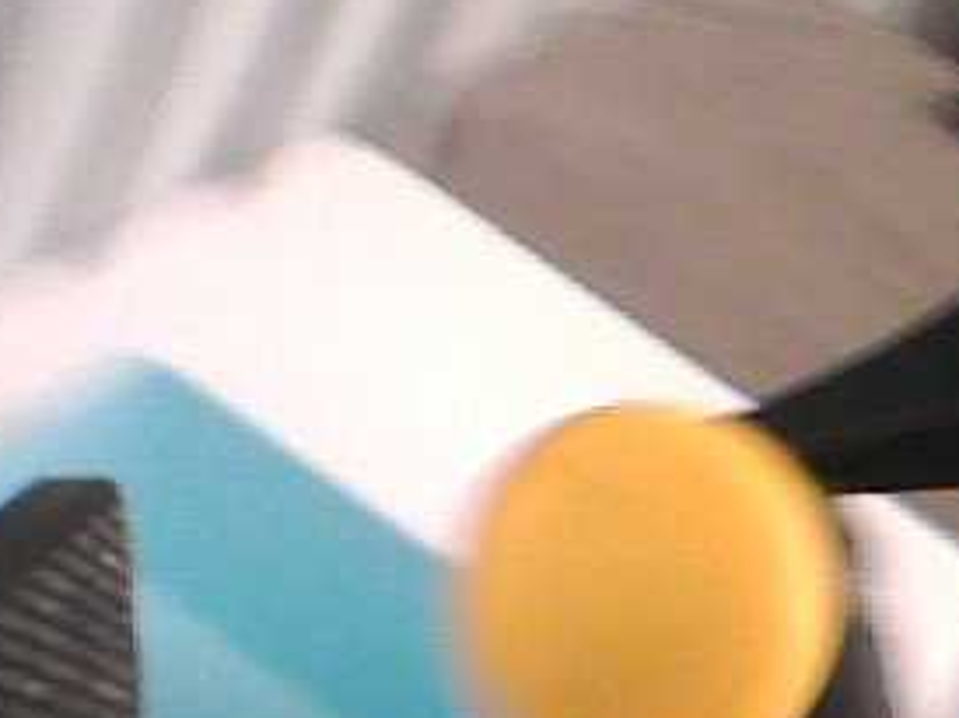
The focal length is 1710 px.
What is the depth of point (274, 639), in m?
0.708
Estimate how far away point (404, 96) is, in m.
1.159
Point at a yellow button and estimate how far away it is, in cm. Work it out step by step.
Position in the image: (649, 590)
Opposite edges: (470, 545), (832, 665)
Size in pixels = √((832 - 470)² + (665 - 545)²) = 381 px
Real size ≈ 3.5 cm
Depth = focal length × real size / size in pixels = 1710 × 3.5 / 381 = 15.7 cm
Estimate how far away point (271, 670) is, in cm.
70.9
